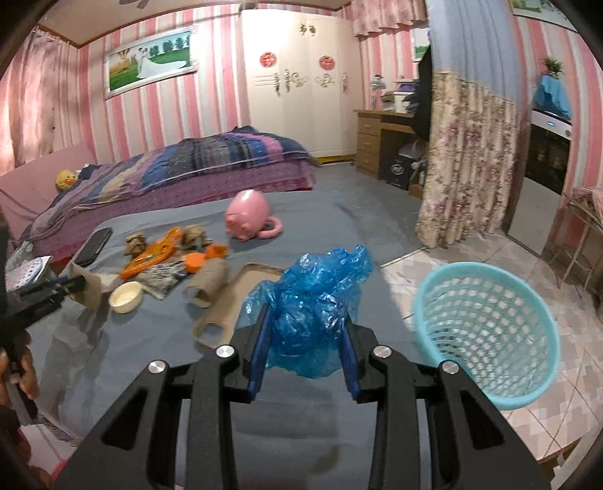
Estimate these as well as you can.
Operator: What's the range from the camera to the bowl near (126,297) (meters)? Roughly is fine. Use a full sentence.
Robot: The camera is separated from the bowl near (126,297) by 0.3 m.
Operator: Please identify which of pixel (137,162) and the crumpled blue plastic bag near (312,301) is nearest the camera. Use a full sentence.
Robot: Of pixel (137,162) and the crumpled blue plastic bag near (312,301), the lower depth value goes to the crumpled blue plastic bag near (312,301).
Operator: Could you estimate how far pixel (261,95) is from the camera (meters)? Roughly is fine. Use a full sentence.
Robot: Relative to the camera, pixel (261,95) sits at a depth of 2.2 m.
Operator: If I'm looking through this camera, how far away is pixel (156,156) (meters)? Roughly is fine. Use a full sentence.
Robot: The distance between the camera and pixel (156,156) comes out to 1.6 m.
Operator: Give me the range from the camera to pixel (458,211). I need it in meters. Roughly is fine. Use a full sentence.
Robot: The z-distance from the camera to pixel (458,211) is 1.0 m.
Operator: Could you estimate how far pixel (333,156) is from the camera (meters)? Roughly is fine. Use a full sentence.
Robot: From the viewpoint of this photo, pixel (333,156) is 2.9 m away.
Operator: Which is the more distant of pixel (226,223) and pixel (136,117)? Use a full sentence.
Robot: Of pixel (226,223) and pixel (136,117), the camera is farther from pixel (136,117).
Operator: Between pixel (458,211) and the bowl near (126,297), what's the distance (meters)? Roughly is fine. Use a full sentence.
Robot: The Euclidean distance from pixel (458,211) to the bowl near (126,297) measures 1.4 m.
